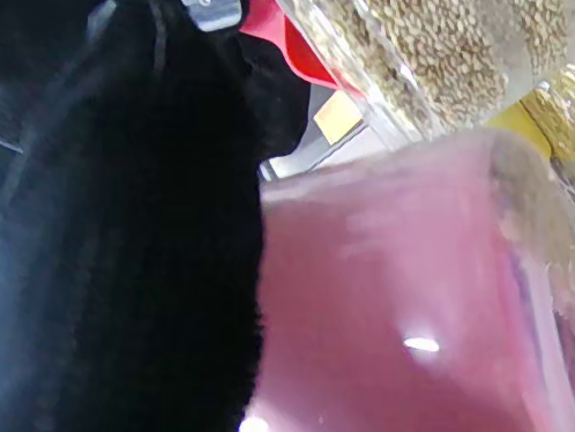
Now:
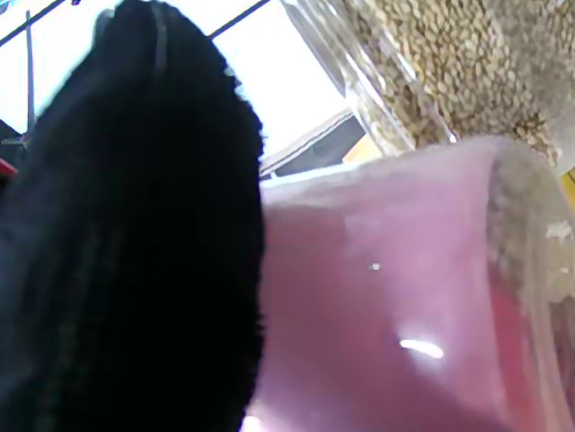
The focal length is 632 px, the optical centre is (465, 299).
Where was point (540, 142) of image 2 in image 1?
[486, 68]
